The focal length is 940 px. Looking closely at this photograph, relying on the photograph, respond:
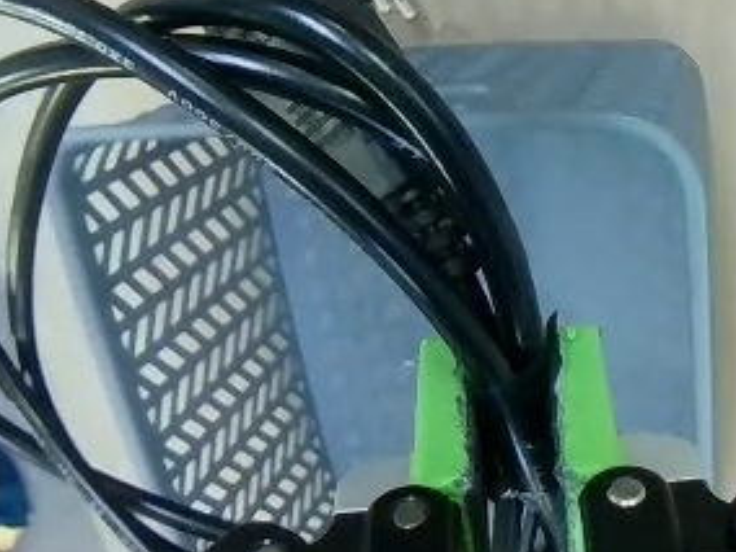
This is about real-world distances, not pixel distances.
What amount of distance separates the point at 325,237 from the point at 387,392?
0.287 feet

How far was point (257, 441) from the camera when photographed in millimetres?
451

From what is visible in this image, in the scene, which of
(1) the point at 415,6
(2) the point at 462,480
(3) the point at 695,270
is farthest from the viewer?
(1) the point at 415,6

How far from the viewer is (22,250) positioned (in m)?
0.18

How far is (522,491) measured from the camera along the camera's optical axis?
5.84 inches

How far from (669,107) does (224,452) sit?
0.860 ft

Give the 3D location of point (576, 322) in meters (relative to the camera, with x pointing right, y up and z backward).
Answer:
(0.092, -0.022, -0.411)

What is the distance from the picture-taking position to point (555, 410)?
138mm

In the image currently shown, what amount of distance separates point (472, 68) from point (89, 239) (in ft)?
0.51

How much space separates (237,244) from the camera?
0.43m

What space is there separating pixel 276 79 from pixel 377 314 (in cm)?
32.5

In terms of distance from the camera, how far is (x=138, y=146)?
0.36 m

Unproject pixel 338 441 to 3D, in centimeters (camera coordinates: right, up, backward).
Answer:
(-1.8, -8.9, -50.4)

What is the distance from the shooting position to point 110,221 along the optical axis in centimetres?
35.3

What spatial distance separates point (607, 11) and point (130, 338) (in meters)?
0.23

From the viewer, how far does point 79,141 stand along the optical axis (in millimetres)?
313

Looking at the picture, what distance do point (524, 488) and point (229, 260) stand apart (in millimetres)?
290

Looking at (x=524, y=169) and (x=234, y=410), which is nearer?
(x=524, y=169)

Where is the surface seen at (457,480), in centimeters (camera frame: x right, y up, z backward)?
(1.1, -2.7, -12.1)

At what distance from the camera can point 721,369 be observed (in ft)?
1.29

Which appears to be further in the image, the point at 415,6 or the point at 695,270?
the point at 415,6

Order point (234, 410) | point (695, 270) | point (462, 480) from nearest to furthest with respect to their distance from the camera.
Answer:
point (462, 480)
point (695, 270)
point (234, 410)
